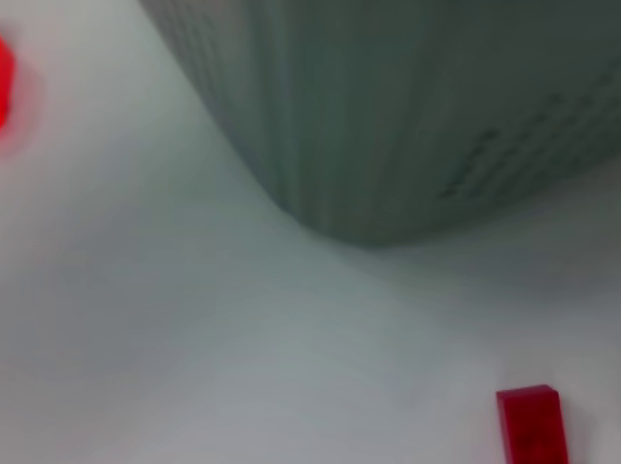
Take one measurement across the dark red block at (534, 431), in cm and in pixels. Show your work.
Physical size ≈ 1.7 cm
Edges: (503, 437), (563, 427)
Size in pixels = √((563 − 503)² + (437 − 427)²) = 61 px
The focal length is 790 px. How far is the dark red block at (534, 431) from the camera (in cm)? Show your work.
Distance = focal length × physical size / size in pixels = 790 × 1.7 / 61 = 22.0 cm
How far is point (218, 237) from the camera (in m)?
0.25
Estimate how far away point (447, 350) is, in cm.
23.5
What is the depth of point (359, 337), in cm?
23.7
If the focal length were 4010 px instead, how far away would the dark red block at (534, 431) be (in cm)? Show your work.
Distance = focal length × physical size / size in pixels = 4010 × 1.7 / 61 = 111.8 cm
